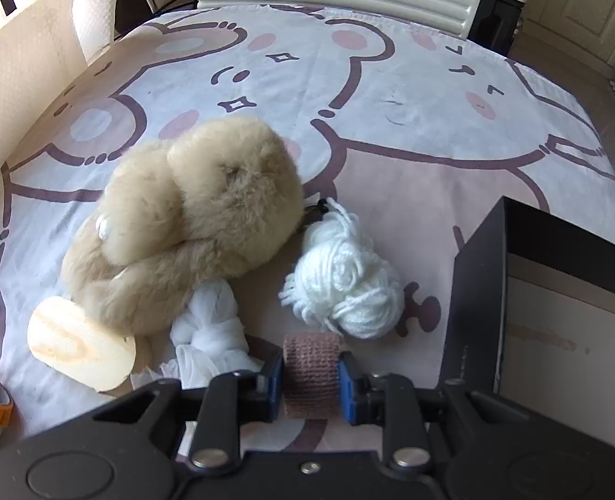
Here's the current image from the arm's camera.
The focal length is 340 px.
Operator: the depth at the beige plush toy at pixel (186, 230), in inches?
Robot: 6.2 inches
Operator: Distance of the white yarn ball at pixel (347, 284) from the lens, in inches?
Robot: 6.2 inches
Operator: Camera-to-brown bandage roll at pixel (311, 372) range, in inches?
Robot: 4.8 inches
Operator: Which is farther out, the wooden block at pixel (79, 344) or the open black box at pixel (584, 323)?
Robot: The open black box
Operator: Estimate depth: the knotted white cloth at pixel (210, 328). (in inches)
Robot: 6.3 inches
Operator: Where along the depth axis is point (367, 222), counting from the camera, in inches?
Robot: 9.1 inches
Operator: How far is point (311, 0) from me, looking through this camera, in inches?
Robot: 16.0 inches
